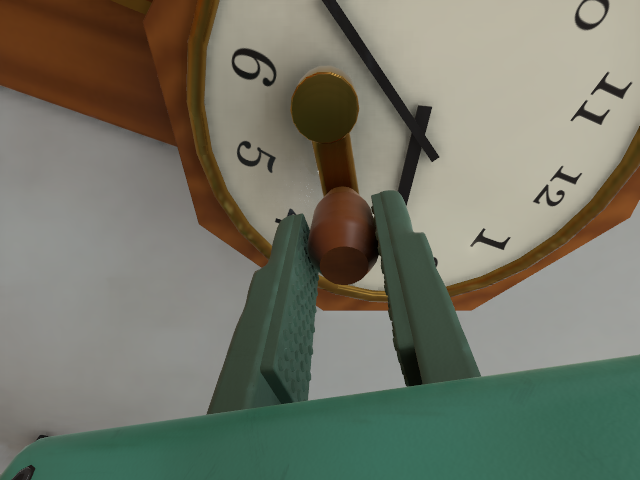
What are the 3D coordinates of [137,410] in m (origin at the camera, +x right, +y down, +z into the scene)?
(-0.242, 0.226, 0.448)

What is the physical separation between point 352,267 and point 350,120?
0.057 meters

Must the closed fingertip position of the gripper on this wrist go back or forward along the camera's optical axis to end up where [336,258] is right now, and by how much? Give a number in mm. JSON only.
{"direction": "back", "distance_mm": 36}

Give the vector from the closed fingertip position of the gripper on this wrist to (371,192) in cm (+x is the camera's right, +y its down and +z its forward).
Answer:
(1.6, -1.2, 2.8)

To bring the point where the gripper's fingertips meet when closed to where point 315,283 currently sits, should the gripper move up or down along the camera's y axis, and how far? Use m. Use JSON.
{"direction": "down", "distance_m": 0.028}

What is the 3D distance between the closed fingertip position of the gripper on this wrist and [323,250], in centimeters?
4.1

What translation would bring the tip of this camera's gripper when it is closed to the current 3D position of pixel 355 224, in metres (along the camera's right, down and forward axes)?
(0.001, 0.008, -0.035)

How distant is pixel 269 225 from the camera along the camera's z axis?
187 mm

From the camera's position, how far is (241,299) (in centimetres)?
32.9

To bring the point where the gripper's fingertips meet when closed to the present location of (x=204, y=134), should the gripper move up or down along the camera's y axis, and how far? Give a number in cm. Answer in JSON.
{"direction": "up", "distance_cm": 3.6}

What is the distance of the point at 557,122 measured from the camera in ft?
0.496

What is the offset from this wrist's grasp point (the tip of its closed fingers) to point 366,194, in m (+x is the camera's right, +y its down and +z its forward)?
(0.014, -0.011, 0.029)

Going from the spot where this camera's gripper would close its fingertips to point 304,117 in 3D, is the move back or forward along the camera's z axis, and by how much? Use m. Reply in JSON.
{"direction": "back", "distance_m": 0.018}

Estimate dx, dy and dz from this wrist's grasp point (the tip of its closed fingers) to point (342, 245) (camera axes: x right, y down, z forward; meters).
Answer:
(-0.003, 0.014, -0.039)

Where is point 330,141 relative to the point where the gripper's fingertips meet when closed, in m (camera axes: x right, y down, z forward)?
(-0.006, -0.026, -0.013)

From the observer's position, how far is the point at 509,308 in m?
0.322

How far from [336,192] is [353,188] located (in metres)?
0.017

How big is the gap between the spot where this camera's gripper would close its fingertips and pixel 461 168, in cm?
6.6

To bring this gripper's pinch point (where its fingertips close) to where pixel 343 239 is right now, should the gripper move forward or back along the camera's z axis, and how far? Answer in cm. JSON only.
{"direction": "back", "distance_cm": 3.8}
